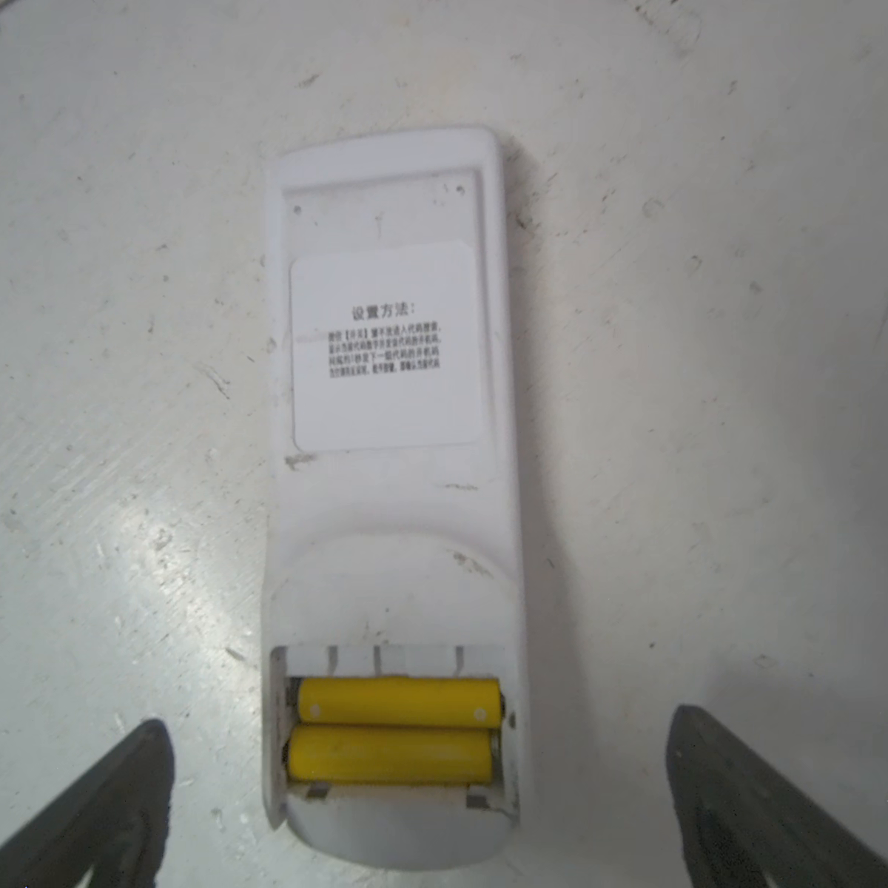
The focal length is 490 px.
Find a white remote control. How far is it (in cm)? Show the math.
Pixel: (391, 461)
Endpoints: (267, 507), (519, 496)
Span in the image = √((519 - 267)² + (507 - 496)²) = 252 px
Actual span ≈ 5.4 cm
Depth = focal length × actual span / span in the image = 490 × 5.4 / 252 = 10.5 cm
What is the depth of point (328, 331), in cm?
11.0
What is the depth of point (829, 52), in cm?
11.7
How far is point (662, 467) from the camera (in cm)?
11.2
